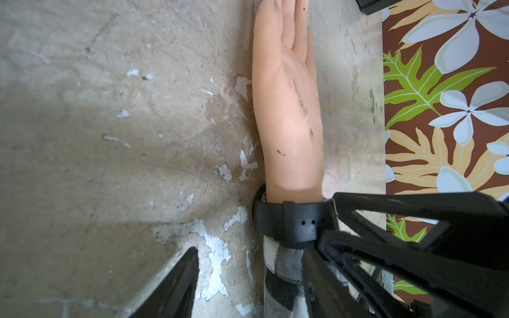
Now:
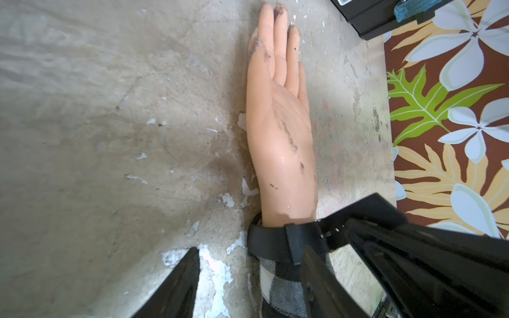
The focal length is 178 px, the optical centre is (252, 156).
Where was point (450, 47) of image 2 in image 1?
[447, 28]
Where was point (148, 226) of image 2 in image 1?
[134, 197]
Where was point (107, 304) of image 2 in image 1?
[87, 285]
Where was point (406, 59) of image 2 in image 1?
[402, 40]
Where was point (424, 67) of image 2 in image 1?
[420, 49]
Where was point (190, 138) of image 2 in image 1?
[182, 99]
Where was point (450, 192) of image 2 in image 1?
[436, 174]
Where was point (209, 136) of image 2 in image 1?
[204, 99]
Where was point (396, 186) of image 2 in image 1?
[387, 169]
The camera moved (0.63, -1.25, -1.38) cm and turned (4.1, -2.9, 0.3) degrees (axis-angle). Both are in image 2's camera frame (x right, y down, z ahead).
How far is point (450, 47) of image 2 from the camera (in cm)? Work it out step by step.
Same point in image 1: (447, 28)
Lens distortion: small, but non-square pixels can throw off triangulation
Estimated depth ≈ 51.1 cm
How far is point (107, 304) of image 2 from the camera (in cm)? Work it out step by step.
Same point in image 1: (87, 285)
Lens distortion: small, but non-square pixels can throw off triangulation
Estimated depth ≈ 8.9 cm
